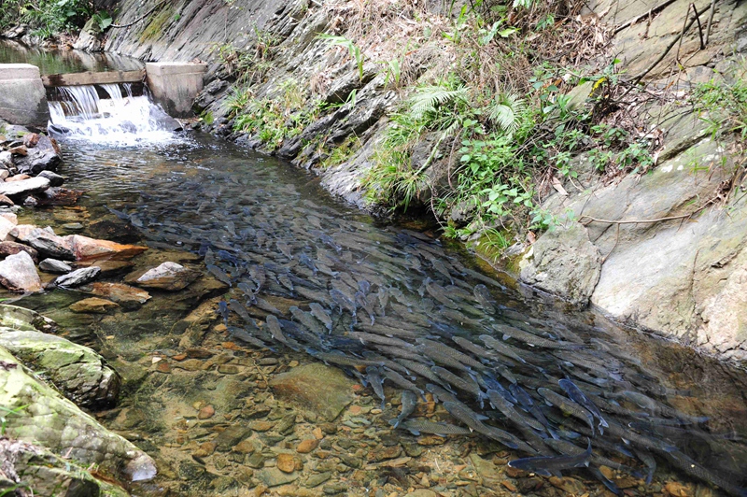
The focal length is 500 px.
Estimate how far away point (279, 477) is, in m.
2.72
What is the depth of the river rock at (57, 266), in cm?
487.1
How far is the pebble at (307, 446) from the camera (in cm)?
295.2
